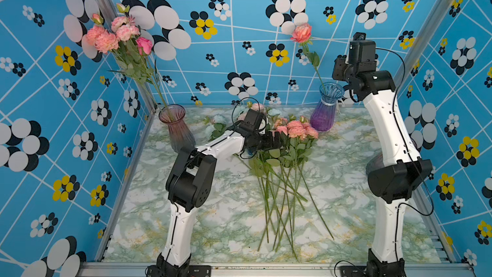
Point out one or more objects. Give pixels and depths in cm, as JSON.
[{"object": "large pink carnation stem", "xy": [101, 40], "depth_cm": 74.5}, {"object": "pink grey ribbed glass vase", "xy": [183, 142], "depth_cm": 99.2}, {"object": "magenta pink rose stem", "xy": [144, 45], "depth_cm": 79.8}]
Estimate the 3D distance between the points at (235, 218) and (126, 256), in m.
0.376
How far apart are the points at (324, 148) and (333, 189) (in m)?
0.191
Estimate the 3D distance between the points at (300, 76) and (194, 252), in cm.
84.4
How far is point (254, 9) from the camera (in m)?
0.902
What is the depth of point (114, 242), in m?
0.826
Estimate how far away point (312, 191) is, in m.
0.942
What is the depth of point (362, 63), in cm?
63.3
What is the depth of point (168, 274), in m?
0.651
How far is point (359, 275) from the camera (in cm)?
75.2
